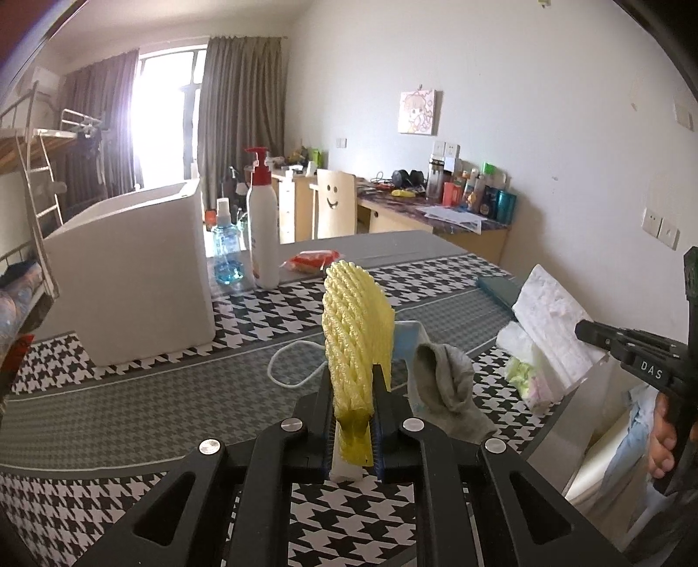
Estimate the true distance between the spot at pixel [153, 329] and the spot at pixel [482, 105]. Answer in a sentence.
The 3D distance between the spot at pixel [153, 329] and the spot at pixel [482, 105] comes to 1.554 m.
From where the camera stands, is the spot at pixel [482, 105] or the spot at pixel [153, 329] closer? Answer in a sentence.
When the spot at pixel [482, 105] and the spot at pixel [153, 329] are compared by distance to the camera, the closer is the spot at pixel [153, 329].
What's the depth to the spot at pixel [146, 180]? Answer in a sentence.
From the look of it, the spot at pixel [146, 180] is 2.574 m from the camera.
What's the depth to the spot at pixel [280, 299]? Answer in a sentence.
The range from the camera to the spot at pixel [280, 299] is 0.365 m.
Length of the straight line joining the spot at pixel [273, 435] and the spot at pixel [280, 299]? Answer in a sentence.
distance from the spot at pixel [273, 435] to the spot at pixel [280, 299] is roughly 0.309 m
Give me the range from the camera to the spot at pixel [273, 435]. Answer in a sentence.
Seen from the camera, the spot at pixel [273, 435] lies at a depth of 0.069 m.
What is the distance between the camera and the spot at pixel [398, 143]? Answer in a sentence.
The range from the camera to the spot at pixel [398, 143] is 1.549 m.
